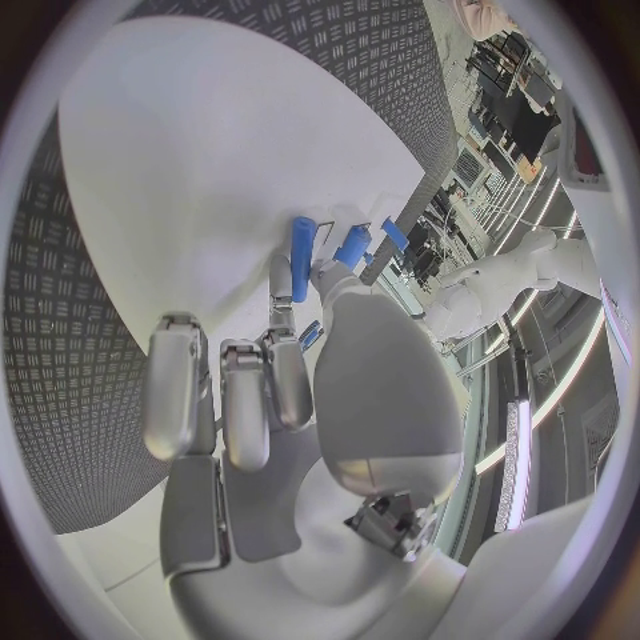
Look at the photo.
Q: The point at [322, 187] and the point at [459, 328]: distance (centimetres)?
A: 34.2 cm
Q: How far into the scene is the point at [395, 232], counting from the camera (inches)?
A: 8.7 in
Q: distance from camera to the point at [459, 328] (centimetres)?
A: 28.3 cm
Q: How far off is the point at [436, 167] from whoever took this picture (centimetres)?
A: 26.7 cm
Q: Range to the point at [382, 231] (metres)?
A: 0.257 m
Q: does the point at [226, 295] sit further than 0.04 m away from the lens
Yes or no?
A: yes
